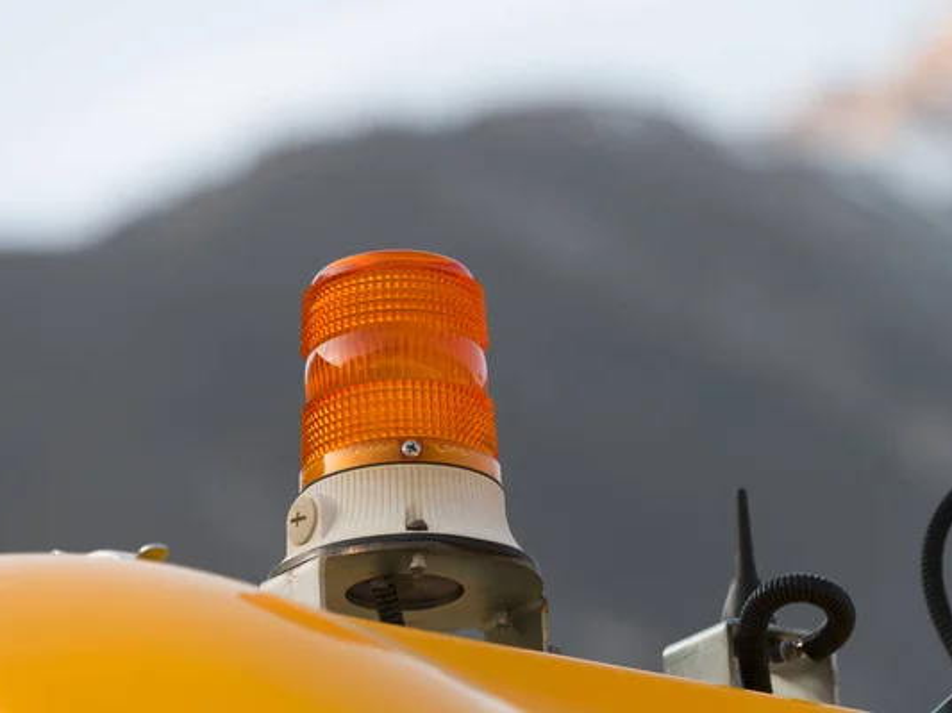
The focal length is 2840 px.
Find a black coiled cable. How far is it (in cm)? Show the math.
Position in the image: (777, 601)
Endpoints: (738, 658), (843, 590)
Size in pixels = sqrt((843 - 738)^2 + (658 - 590)^2) = 125 px
Physical size: about 7.1 cm
Distance from the camera = focal length * physical size / size in pixels = 2840 * 7.1 / 125 = 161.3 cm
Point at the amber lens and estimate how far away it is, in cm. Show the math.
Position in the image: (393, 356)
Endpoints: (306, 485), (427, 254)
Size in pixels = sqrt((427 - 306)^2 + (485 - 254)^2) = 261 px
Physical size: about 16.1 cm
Distance from the camera = focal length * physical size / size in pixels = 2840 * 16.1 / 261 = 175.2 cm
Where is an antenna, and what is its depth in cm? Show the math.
Position in the image: (742, 562)
Endpoints: (738, 617), (745, 490)
Size in pixels = sqrt((745 - 738)^2 + (617 - 490)^2) = 127 px
Physical size: about 8.0 cm
Distance from the camera = focal length * physical size / size in pixels = 2840 * 8.0 / 127 = 178.9 cm
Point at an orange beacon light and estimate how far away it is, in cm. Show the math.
Position in the image: (406, 458)
Endpoints: (374, 254), (434, 629)
Size in pixels = sqrt((434 - 374)^2 + (629 - 254)^2) = 380 px
Physical size: about 22.8 cm
Distance from the camera = focal length * physical size / size in pixels = 2840 * 22.8 / 380 = 170.4 cm
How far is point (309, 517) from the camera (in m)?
1.677
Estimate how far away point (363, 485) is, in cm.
167.9
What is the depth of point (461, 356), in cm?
177.1
